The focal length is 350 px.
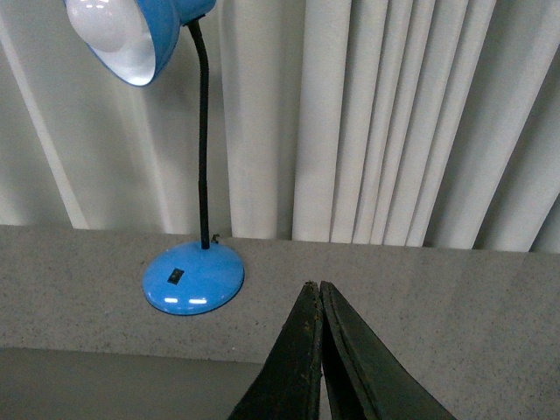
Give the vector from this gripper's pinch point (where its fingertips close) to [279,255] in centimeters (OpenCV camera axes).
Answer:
(-1.0, 4.3, 44.6)

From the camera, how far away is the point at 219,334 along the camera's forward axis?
418 mm

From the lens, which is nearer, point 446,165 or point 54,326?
point 54,326

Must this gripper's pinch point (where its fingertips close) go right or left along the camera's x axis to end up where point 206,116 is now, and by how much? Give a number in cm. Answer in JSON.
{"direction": "left", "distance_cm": 9.4}

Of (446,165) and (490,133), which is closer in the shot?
(490,133)

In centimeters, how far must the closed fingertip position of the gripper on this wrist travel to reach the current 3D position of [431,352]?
37.1

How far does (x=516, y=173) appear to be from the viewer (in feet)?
1.702

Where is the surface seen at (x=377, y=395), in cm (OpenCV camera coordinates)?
(1.7, 3.2, 6.0)

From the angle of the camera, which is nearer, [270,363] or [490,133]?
[270,363]

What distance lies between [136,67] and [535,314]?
0.552 m

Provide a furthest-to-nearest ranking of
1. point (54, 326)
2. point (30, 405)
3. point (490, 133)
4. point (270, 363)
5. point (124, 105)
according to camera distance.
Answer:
point (124, 105) > point (490, 133) > point (54, 326) > point (30, 405) > point (270, 363)

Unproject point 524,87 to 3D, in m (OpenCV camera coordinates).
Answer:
(0.293, -0.153, 0.414)

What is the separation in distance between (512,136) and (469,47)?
0.457ft

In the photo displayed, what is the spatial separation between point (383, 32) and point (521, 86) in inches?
7.22

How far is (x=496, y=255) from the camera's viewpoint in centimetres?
56.0

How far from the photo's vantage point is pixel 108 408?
1.096 ft

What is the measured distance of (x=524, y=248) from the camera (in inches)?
22.38

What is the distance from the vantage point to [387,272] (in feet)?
1.702

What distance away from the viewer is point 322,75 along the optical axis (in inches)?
16.57

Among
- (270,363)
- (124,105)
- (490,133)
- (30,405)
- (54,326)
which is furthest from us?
(124,105)

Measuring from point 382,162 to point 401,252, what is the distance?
6.26 inches

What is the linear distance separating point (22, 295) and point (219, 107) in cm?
36.9

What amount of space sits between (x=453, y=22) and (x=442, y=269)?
335 mm

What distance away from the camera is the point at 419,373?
378mm

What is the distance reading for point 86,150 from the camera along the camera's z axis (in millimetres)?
531

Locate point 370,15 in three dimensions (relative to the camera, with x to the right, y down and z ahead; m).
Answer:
(0.098, -0.218, 0.378)

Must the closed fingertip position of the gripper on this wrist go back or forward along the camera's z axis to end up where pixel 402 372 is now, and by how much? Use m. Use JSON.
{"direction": "back", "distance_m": 0.034}
